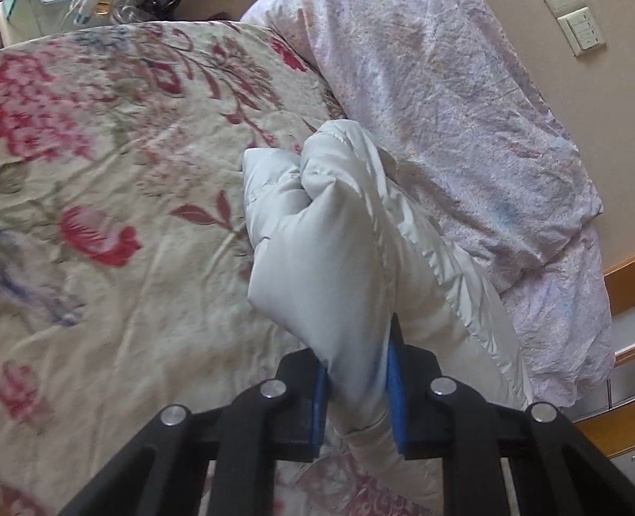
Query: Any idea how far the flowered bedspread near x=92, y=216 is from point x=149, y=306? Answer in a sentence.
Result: It comes to 2.2 inches.
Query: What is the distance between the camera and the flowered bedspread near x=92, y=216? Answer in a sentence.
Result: The depth is 5.6 inches.
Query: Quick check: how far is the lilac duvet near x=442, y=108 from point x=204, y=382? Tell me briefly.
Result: Around 18.2 inches.
